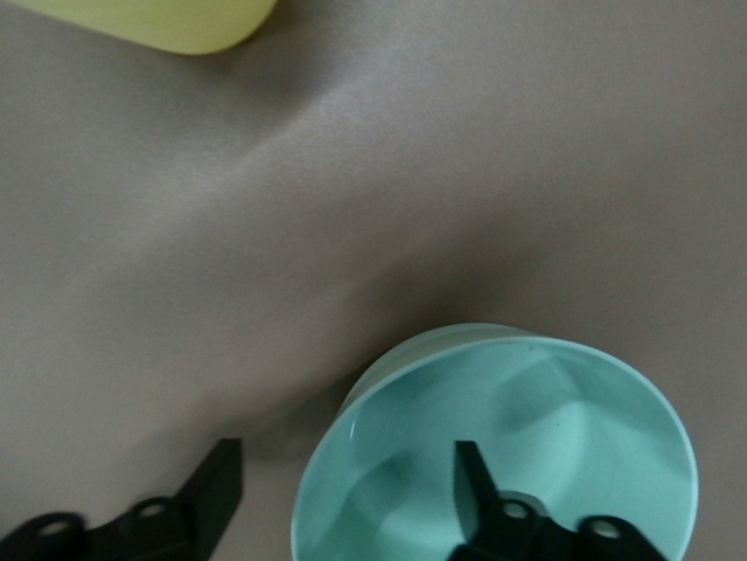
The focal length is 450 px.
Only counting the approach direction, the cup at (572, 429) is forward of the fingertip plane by 8 millimeters.
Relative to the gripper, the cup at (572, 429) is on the right.
